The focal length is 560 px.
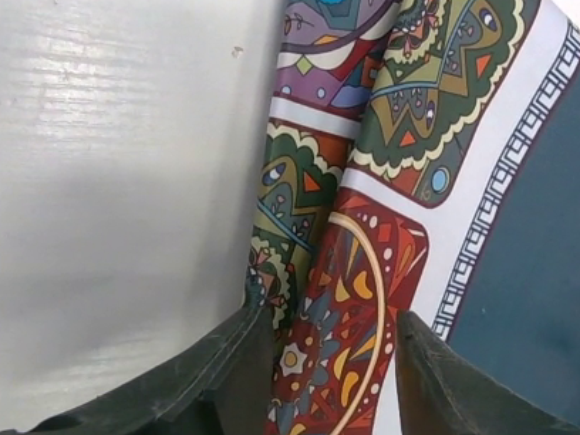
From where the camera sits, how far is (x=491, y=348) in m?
0.239

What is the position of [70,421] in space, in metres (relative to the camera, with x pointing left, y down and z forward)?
(0.029, 0.027, 0.075)

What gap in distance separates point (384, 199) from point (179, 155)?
65mm

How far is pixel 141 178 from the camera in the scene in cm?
16.2

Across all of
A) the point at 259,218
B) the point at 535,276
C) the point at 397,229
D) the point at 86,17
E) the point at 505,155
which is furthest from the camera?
the point at 535,276

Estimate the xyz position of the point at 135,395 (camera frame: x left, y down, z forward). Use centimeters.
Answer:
(2.4, 2.8, 8.7)

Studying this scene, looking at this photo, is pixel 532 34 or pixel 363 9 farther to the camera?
pixel 532 34

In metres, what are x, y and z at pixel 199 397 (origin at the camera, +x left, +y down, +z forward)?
(0.014, 0.028, 0.086)

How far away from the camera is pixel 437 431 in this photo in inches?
2.65

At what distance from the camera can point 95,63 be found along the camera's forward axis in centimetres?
15.2

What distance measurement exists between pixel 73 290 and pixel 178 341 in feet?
0.117

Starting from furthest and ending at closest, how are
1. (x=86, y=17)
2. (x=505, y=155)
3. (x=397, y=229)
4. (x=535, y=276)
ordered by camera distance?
(x=535, y=276), (x=505, y=155), (x=397, y=229), (x=86, y=17)

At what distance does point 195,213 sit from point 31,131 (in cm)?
4.8

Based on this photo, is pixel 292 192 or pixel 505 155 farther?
pixel 505 155

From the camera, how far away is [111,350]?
0.168 metres

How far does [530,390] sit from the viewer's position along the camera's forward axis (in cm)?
26.1

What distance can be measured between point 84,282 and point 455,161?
13.1 cm

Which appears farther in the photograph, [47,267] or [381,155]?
[381,155]

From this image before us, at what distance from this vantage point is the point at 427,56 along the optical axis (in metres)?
0.182

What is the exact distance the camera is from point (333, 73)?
0.176m

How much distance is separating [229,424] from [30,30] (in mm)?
107

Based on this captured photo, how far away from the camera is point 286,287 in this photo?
6.94 inches

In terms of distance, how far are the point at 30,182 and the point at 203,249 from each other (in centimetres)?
5.1
